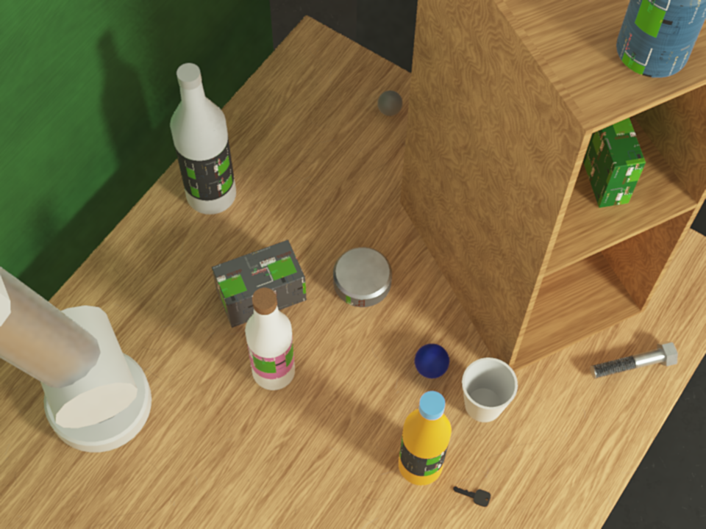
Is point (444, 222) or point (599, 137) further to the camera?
point (444, 222)

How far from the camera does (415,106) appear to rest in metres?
1.533

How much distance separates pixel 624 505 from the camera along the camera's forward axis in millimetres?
2496

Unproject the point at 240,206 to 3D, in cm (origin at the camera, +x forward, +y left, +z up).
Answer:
(177.7, 17.0, 8.8)

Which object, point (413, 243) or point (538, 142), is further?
point (413, 243)

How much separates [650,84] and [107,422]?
2.798 feet

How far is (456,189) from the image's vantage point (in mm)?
1518

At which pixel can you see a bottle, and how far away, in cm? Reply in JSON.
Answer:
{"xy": [202, 146], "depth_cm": 160.7}

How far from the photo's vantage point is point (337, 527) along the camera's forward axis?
1.552 m

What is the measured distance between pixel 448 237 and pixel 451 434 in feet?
0.890

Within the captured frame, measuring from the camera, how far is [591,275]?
67.67 inches

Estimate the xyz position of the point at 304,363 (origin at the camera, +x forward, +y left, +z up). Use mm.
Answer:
(1660, 69, -139)

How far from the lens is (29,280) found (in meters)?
1.802

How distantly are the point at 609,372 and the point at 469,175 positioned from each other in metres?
0.383

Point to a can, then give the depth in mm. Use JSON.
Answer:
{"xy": [362, 277], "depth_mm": 1684}

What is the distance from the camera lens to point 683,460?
8.344ft

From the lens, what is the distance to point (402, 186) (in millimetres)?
1736

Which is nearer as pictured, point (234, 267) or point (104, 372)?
point (104, 372)

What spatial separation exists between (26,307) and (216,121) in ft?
1.411
